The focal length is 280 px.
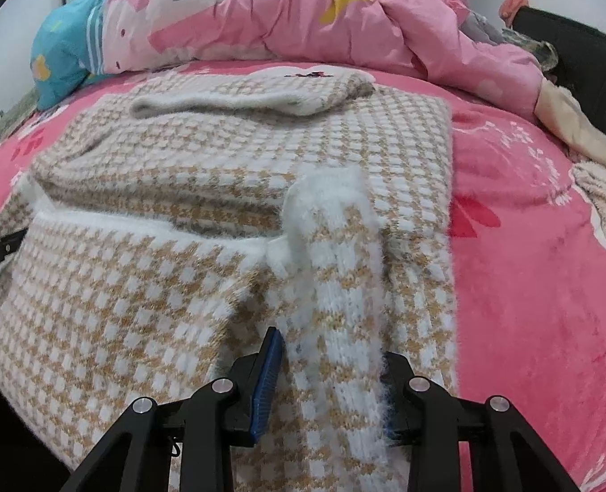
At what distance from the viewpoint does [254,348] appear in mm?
118

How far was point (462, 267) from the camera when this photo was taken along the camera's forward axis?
0.503 feet

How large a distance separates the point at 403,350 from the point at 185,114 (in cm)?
21.7

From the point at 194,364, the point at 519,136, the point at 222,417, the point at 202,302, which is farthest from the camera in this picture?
the point at 519,136

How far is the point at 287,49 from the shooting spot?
0.411 meters

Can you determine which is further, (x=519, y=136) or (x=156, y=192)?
(x=519, y=136)

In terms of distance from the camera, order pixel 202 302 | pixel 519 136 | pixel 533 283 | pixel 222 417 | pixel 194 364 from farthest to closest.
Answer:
pixel 519 136
pixel 533 283
pixel 202 302
pixel 194 364
pixel 222 417

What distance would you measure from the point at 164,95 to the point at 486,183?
0.330 meters

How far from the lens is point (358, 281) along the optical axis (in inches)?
3.62

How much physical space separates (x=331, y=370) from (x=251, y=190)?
94mm

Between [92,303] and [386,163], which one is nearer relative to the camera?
[92,303]

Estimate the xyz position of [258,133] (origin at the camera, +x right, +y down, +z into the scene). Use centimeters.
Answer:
(-3.3, -8.3, 18.7)

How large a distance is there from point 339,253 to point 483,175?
21.8 centimetres

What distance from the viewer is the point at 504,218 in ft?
0.606

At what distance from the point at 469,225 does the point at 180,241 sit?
0.191 meters

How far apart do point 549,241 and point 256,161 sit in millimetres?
250

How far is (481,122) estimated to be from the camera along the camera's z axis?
0.285 metres

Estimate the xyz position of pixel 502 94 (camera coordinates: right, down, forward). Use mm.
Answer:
(340, -277, 331)

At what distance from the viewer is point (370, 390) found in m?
0.074

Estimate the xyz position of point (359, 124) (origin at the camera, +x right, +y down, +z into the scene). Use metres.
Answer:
(0.042, -0.094, 0.193)

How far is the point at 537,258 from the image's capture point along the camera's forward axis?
158 millimetres

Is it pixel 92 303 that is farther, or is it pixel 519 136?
pixel 519 136

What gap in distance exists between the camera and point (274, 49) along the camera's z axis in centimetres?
41.8
